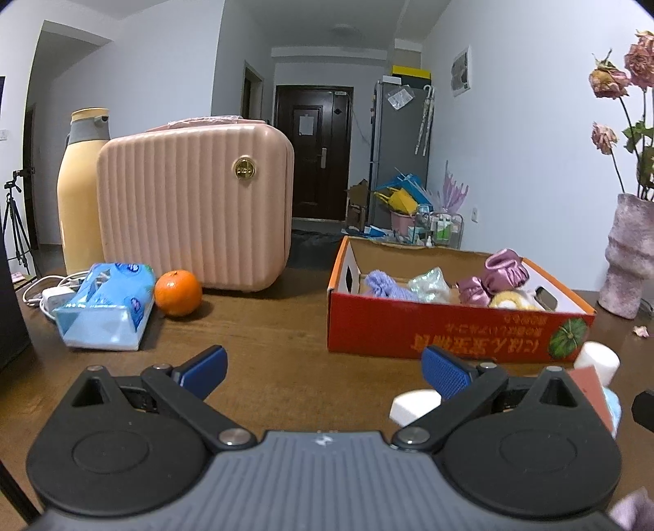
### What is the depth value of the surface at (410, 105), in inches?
Looks like 99.2 in.

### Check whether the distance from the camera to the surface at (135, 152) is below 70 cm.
Yes.

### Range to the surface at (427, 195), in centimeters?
It's 218.3 cm away.

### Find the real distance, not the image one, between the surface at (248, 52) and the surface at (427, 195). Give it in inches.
About 101.5 in.

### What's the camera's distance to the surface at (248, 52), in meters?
Its depth is about 2.720 m.

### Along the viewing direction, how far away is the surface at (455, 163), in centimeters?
The depth is 199.7 cm.

